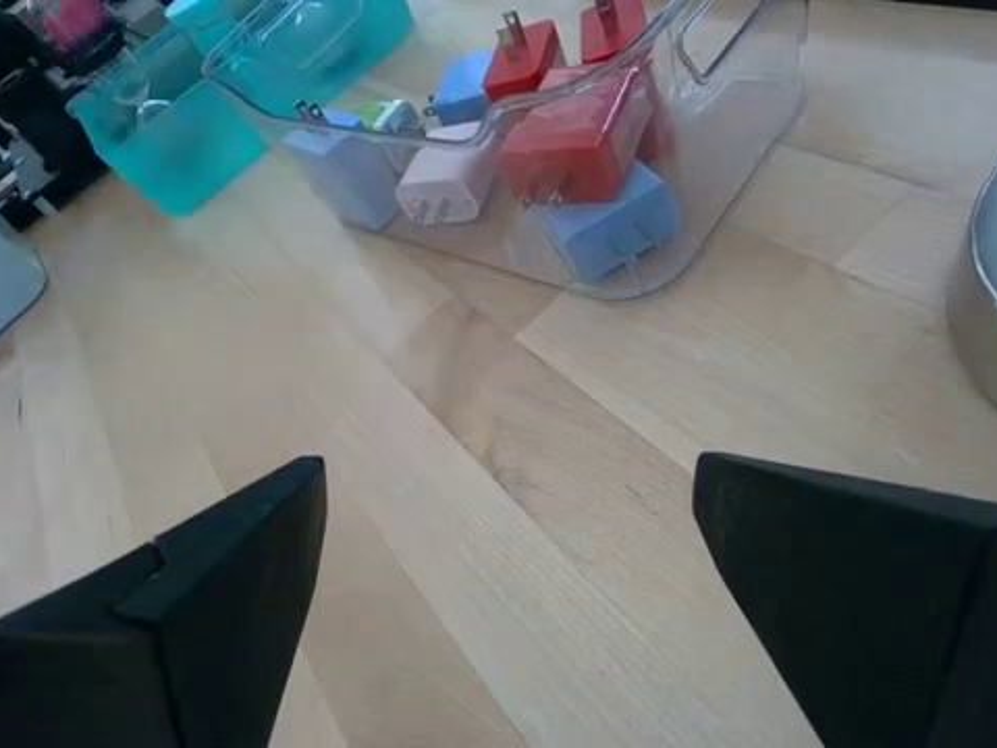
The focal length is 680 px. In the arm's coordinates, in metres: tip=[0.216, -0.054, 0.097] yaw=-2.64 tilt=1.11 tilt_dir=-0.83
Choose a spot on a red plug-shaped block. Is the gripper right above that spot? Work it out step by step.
Red plug-shaped block: at (530, 52)
Where the gripper would land: (668, 673)
Offset right in the picture ≈ 0.001 m
Offset up in the picture ≈ 0.249 m
Picture right, in the arm's axes = (cos(yaw), sin(yaw)) = (cos(-2.64), sin(-2.64)) = (-0.877, -0.481)
Picture up, in the arm's axes = (-sin(yaw), cos(yaw)) = (0.481, -0.877)
Move = offset right * picture right + offset up * picture up = 0.001 * (-0.877, -0.481) + 0.249 * (0.481, -0.877) = (0.119, -0.219) m
Goal = tip + move = (0.216, -0.054) + (0.119, -0.219) = (0.335, -0.273) m
Length of the move = sqrt(0.119^2 + (-0.219)^2) = 0.249 m
Lined up (within 0.02 m)? 0.249 >= 0.02, so no
